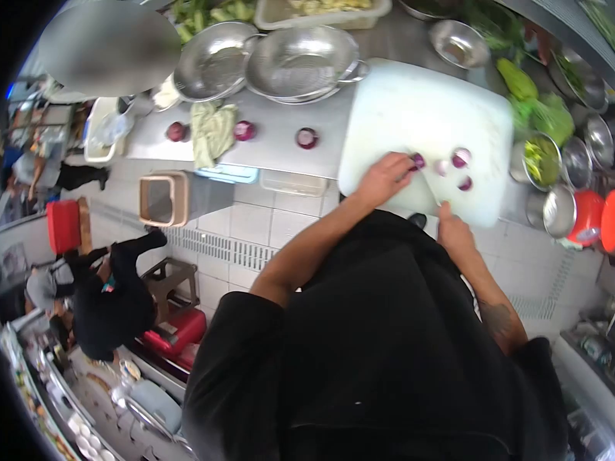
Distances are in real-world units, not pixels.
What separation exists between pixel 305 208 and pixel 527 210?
3.779 feet

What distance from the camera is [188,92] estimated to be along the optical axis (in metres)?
0.491

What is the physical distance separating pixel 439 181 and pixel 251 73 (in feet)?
1.522

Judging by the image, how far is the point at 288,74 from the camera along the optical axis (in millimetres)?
468

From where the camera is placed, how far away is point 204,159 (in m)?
0.578

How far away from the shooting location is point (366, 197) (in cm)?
43.8

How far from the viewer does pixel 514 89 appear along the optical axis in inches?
13.14

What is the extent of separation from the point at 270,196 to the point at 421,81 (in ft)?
3.706

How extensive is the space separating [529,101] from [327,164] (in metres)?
0.538

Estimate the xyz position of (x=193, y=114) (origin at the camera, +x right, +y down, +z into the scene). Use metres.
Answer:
(-0.333, -0.320, 0.556)

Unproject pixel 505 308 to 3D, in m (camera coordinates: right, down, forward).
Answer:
(0.341, 0.139, 0.291)

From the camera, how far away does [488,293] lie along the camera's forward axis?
0.317 metres

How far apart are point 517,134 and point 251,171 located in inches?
38.75

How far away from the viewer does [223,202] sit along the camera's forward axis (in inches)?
54.56

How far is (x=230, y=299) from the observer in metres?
0.287

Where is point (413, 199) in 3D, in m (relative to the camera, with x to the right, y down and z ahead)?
(0.217, -0.067, 0.456)

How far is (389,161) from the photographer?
41.2 centimetres
